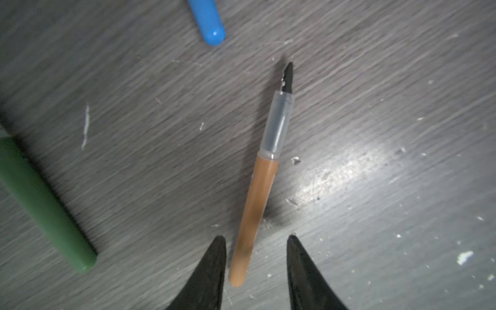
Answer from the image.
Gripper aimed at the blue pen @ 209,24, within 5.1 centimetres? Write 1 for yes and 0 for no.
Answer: 0
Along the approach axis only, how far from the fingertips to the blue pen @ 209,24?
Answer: 2.6 centimetres.
